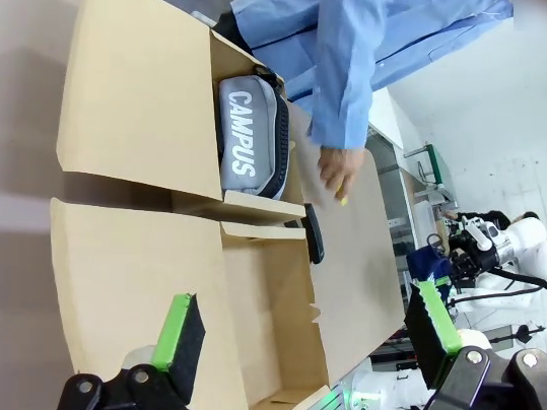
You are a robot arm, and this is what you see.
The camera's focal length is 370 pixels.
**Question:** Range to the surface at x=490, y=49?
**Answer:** 2.366 m

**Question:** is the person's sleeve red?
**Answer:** no, it's light blue

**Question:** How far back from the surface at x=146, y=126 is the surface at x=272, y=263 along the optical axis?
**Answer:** 0.242 m

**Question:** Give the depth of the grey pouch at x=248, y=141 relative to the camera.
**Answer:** 0.453 m

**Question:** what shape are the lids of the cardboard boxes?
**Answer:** they're roughly rectangular.

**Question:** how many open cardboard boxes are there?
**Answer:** there are two open cardboard boxes.

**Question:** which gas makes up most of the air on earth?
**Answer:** nitrogen

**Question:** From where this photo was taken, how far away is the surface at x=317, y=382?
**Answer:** 0.493 m

